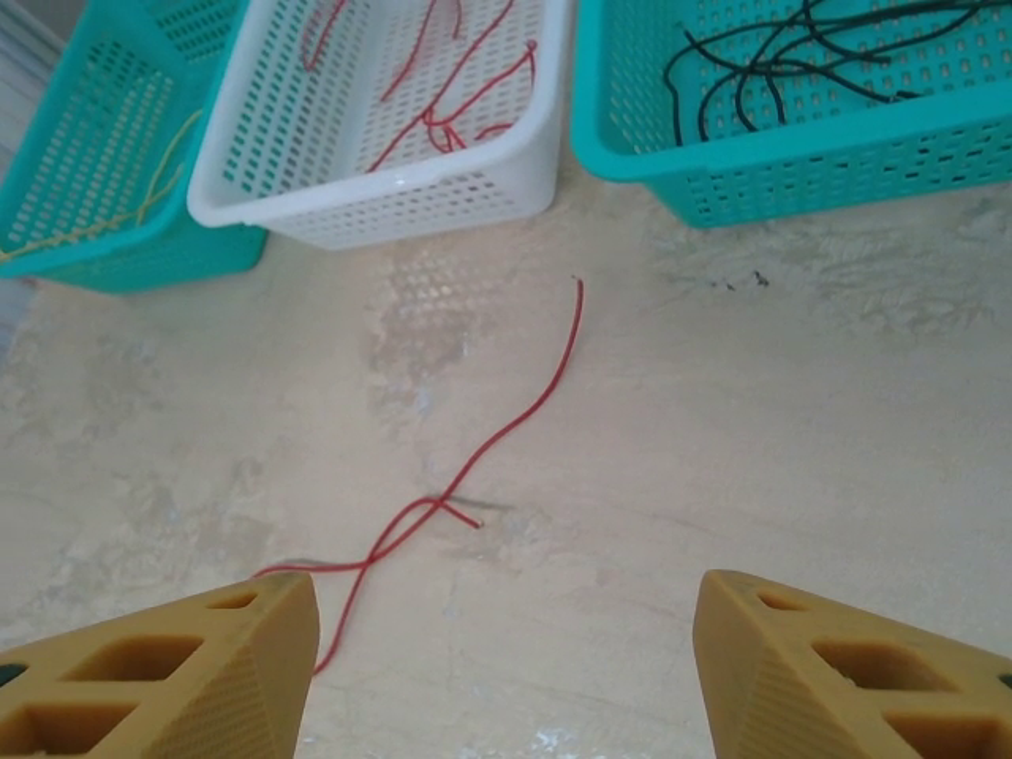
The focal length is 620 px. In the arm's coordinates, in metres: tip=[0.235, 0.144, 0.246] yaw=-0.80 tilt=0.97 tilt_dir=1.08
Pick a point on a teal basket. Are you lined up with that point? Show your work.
Teal basket: at (842, 151)
Where the gripper would land if it went straight down: (715, 644)
Error right in the picture ≈ 0.086 m
Error up in the picture ≈ 0.173 m
Picture right, in the arm's axes = (cos(yaw), sin(yaw)) = (cos(-0.80), sin(-0.80)) = (0.697, -0.717)
Picture up, in the arm's axes = (-sin(yaw), cos(yaw)) = (0.717, 0.697)
Move = error right · picture right + error up · picture up = 0.086 · (0.697, -0.717) + 0.173 · (0.717, 0.697) = (0.184, 0.059) m
New position = tip + move = (0.235, 0.144) + (0.184, 0.059) = (0.419, 0.203) m
Length of the move = √(0.184² + 0.059²) = 0.193 m
Lined up (within 0.02 m)? 0.193 ≥ 0.02, so no
